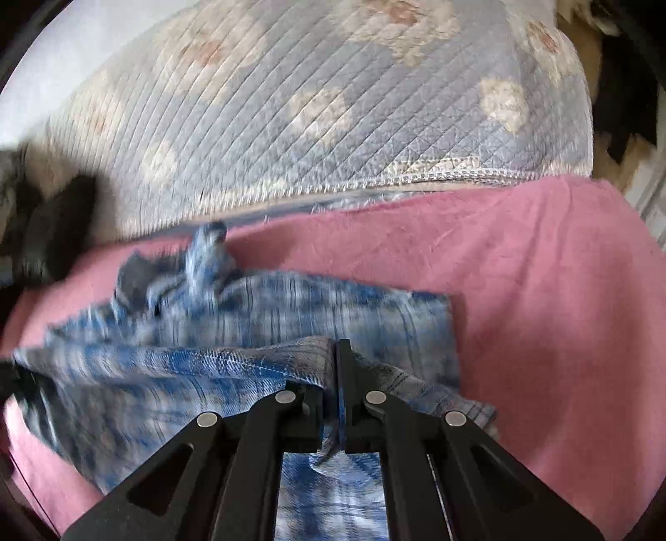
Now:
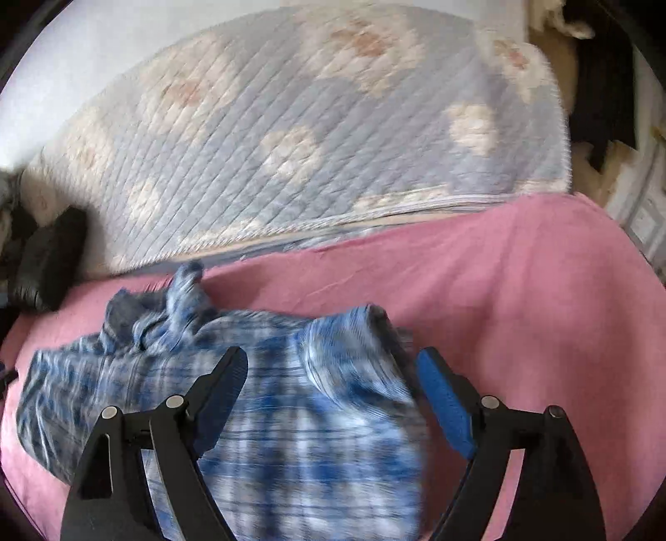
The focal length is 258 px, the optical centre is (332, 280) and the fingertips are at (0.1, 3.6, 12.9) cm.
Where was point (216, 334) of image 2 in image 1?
[242, 297]
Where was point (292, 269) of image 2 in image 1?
[322, 229]
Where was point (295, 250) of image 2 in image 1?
[324, 211]
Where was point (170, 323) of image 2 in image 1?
[190, 285]
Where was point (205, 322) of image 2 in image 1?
[229, 284]
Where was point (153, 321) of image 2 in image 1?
[170, 285]
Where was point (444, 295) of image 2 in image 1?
[477, 265]
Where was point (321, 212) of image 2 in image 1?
[350, 174]
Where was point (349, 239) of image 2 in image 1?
[381, 202]
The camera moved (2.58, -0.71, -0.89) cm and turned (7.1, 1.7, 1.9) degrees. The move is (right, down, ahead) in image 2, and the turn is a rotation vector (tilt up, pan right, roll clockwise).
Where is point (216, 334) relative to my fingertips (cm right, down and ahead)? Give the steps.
Match in image 1: (242, 297)
Lens distortion: too large to triangulate
Depth by eye ≈ 23.7 cm
Right of the camera ≈ -11.7 cm
Down from the camera ≈ 5.5 cm
From the fingertips = (right, down, depth) − fingertips = (-11.7, 5.5, 23.7) − (0.1, 3.6, 12.9) = (-11.8, 1.9, 10.8) cm
If I closed now, would that point be between the fingertips? no
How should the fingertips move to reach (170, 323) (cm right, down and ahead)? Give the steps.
Match in image 1: (190, 285)
Lens distortion: too large to triangulate
Depth by eye ≈ 25.5 cm
Right of the camera ≈ -19.0 cm
Down from the camera ≈ 5.0 cm
From the fingertips = (right, down, depth) − fingertips = (-19.0, 5.0, 25.5) − (0.1, 3.6, 12.9) = (-19.1, 1.4, 12.6) cm
If I closed now, would that point be between the fingertips? no
